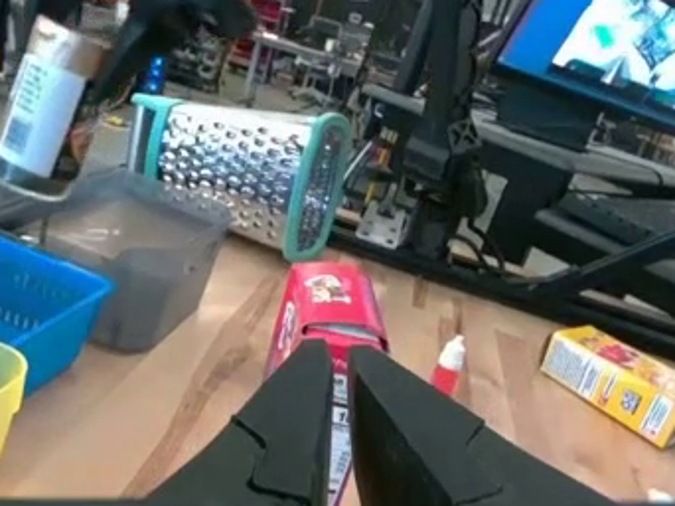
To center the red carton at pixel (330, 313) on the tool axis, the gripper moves 0.011 meters to the right and 0.068 meters down.
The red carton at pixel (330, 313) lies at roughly 0.291 meters from the camera.
